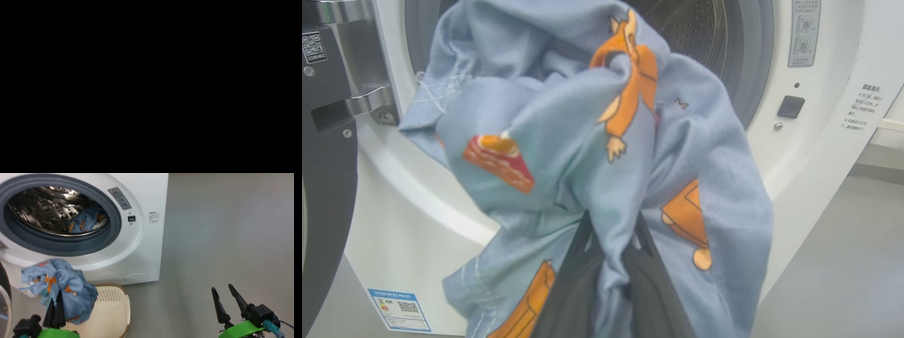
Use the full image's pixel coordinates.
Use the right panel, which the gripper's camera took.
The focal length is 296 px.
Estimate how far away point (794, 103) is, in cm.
29.1
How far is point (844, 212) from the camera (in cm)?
100.0
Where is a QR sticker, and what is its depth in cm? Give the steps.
Location: (312, 47)
Edge pixels: (307, 32), (318, 63)
Span in pixels = √((318 − 307)² + (63 − 32)²) = 33 px
Real span ≈ 2.0 cm
Distance from the camera = focal length × real span / span in pixels = 296 × 2.0 / 33 = 17.9 cm
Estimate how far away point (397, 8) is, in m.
0.227
